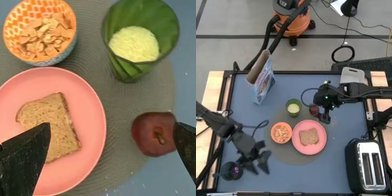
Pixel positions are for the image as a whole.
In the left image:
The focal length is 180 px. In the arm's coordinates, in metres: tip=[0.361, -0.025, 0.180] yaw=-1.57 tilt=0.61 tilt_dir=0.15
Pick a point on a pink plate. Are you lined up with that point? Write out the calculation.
Pink plate: at (1, 117)
Where the gripper would land if lowered vertically: (112, 137)
Offset right in the picture ≈ -0.181 m
Offset up in the picture ≈ 0.031 m
Picture right, in the arm's axes = (cos(yaw), sin(yaw)) = (cos(-1.57), sin(-1.57)) = (0.001, -1.000)
Picture up, in the arm's axes = (-sin(yaw), cos(yaw)) = (1.000, 0.001)
Move = offset right × picture right + offset up × picture up = -0.181 × (0.001, -1.000) + 0.031 × (1.000, 0.001) = (0.031, 0.181) m
Goal = tip + move = (0.361, -0.025) + (0.031, 0.181) = (0.392, 0.156) m
Length of the move = √(0.031² + 0.181²) = 0.184 m
Lined up (within 0.02 m)? 0.184 ≥ 0.02, so no
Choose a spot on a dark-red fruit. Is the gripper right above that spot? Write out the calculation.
Dark-red fruit: at (153, 133)
Where the gripper would land if lowered vertically: (112, 137)
Offset right in the picture ≈ 0.051 m
Offset up in the picture ≈ 0.002 m
Picture right, in the arm's axes = (cos(yaw), sin(yaw)) = (cos(-1.57), sin(-1.57)) = (0.001, -1.000)
Picture up, in the arm's axes = (-sin(yaw), cos(yaw)) = (1.000, 0.001)
Move = offset right × picture right + offset up × picture up = 0.051 × (0.001, -1.000) + 0.002 × (1.000, 0.001) = (0.002, -0.051) m
Goal = tip + move = (0.361, -0.025) + (0.002, -0.051) = (0.363, -0.076) m
Length of the move = √(0.002² + (-0.051)²) = 0.051 m
Lined up (within 0.02 m)? 0.051 ≥ 0.02, so no
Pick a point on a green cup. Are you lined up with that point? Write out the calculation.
Green cup: at (140, 38)
Where the gripper would land if lowered vertically: (112, 137)
Offset right in the picture ≈ 0.042 m
Offset up in the picture ≈ 0.135 m
Picture right, in the arm's axes = (cos(yaw), sin(yaw)) = (cos(-1.57), sin(-1.57)) = (0.001, -1.000)
Picture up, in the arm's axes = (-sin(yaw), cos(yaw)) = (1.000, 0.001)
Move = offset right × picture right + offset up × picture up = 0.042 × (0.001, -1.000) + 0.135 × (1.000, 0.001) = (0.135, -0.042) m
Goal = tip + move = (0.361, -0.025) + (0.135, -0.042) = (0.496, -0.067) m
Length of the move = √(0.135² + (-0.042)²) = 0.141 m
Lined up (within 0.02 m)? 0.141 ≥ 0.02, so no
